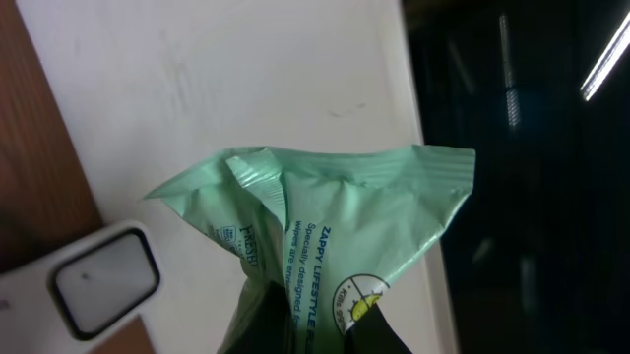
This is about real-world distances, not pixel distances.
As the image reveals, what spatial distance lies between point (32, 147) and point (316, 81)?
0.288m

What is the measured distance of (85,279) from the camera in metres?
0.263

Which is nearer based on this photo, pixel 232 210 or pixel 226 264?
pixel 232 210

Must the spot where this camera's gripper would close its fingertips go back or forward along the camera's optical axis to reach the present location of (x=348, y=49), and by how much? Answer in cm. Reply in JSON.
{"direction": "forward", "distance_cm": 20.4}

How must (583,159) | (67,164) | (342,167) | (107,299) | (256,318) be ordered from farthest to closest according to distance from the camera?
(583,159), (67,164), (107,299), (342,167), (256,318)

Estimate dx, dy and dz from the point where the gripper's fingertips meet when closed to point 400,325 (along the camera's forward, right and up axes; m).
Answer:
(0.279, 0.104, -0.142)

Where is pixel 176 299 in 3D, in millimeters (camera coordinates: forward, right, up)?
(397, -169, -155)

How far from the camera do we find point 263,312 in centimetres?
6.6

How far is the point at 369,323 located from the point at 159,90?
341 mm

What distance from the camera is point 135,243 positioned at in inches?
11.92

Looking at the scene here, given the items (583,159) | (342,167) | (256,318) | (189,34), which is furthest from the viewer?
(583,159)

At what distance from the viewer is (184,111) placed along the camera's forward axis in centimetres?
33.5

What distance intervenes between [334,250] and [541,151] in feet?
1.416

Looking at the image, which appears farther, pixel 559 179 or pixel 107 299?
pixel 559 179

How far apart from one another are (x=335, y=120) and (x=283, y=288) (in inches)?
10.05

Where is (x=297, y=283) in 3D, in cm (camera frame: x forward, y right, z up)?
(7.3, -0.3, -2.5)

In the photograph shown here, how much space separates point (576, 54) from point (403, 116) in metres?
0.244

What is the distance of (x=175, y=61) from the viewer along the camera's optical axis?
323mm

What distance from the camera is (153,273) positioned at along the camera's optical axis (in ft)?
1.032

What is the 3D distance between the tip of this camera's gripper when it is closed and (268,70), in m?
0.261

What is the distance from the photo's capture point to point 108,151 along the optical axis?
0.359 m

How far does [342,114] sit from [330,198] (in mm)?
240

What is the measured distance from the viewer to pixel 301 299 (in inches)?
2.83

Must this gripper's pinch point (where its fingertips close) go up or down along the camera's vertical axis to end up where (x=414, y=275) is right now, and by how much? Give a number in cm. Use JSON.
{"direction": "down", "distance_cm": 8.0}

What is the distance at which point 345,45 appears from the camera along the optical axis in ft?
0.978

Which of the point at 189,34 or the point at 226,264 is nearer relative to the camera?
the point at 189,34

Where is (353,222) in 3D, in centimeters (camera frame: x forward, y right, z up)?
(8.0, 1.0, -1.2)
